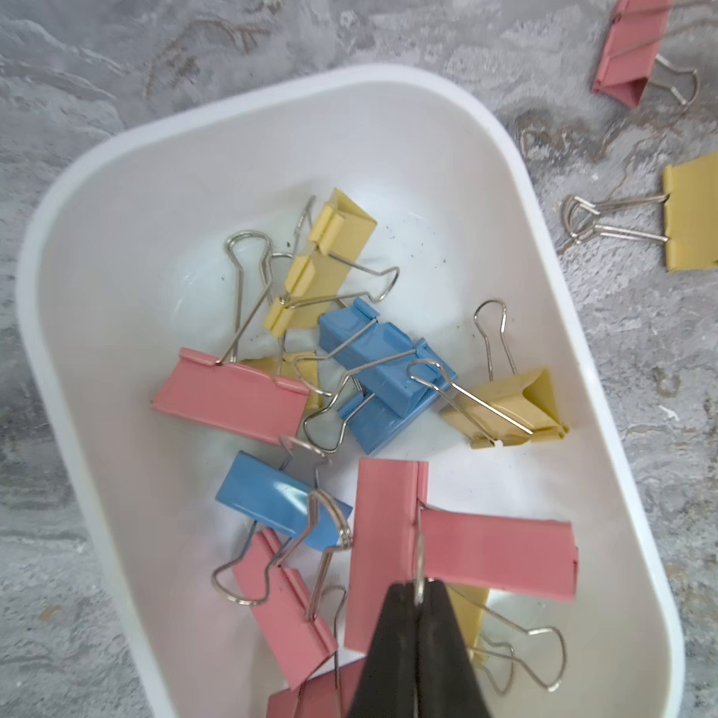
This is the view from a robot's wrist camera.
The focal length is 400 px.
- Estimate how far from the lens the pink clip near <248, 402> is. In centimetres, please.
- Maybe 15.3 cm.
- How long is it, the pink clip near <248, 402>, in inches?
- Probably 2.0 in.
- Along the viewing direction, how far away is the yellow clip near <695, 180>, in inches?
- About 7.8 in.
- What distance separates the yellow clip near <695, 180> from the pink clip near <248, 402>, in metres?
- Best guess: 0.229 m.
